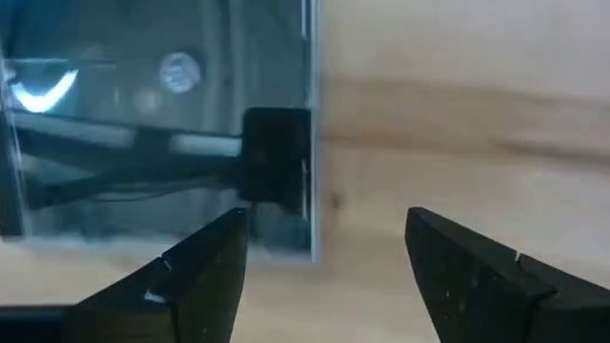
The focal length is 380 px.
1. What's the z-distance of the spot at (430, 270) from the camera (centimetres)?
The camera is separated from the spot at (430, 270) by 9.0 centimetres.
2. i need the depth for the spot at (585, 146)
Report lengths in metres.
Seen from the camera, the spot at (585, 146) lies at a depth of 0.136 metres.
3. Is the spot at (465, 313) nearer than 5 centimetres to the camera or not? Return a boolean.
false
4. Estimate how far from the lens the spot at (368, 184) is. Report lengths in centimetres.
From the viewpoint of this photo, the spot at (368, 184) is 15.2 centimetres away.
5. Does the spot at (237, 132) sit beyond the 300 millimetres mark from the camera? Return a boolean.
false
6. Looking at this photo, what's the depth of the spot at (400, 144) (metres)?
The distance between the lens and the spot at (400, 144) is 0.146 metres.
